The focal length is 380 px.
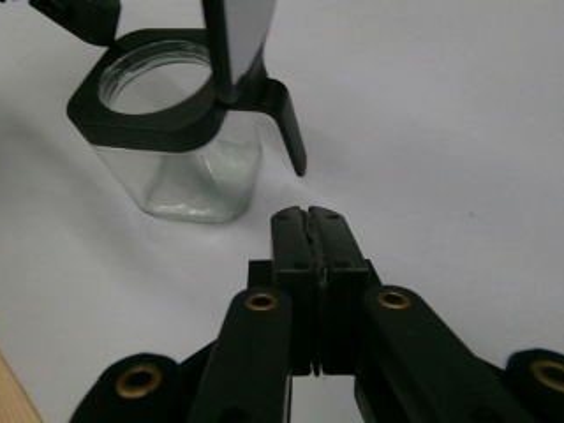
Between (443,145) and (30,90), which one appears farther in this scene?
(30,90)

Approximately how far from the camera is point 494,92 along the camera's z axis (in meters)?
0.259

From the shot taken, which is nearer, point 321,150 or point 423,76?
point 321,150

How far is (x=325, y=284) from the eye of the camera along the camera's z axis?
3.08 inches

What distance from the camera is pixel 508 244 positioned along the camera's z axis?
0.659ft

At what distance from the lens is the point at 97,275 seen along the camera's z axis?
21.8 cm

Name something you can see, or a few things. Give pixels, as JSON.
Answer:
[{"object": "jar", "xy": [182, 166]}]

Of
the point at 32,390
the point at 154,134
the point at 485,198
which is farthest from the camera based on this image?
the point at 485,198

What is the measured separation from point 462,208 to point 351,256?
156mm

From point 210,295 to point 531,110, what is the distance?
230 mm

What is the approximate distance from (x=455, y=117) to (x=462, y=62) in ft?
0.185

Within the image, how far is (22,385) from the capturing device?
0.620 feet

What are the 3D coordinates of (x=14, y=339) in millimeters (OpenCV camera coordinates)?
(-145, 69, 202)

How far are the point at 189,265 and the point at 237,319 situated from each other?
0.156 meters

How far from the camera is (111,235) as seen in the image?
0.761 feet

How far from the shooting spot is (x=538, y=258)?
0.640ft

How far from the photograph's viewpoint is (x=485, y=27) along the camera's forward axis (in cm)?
29.7

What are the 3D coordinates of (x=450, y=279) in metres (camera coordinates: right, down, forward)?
(0.084, 0.034, 0.194)
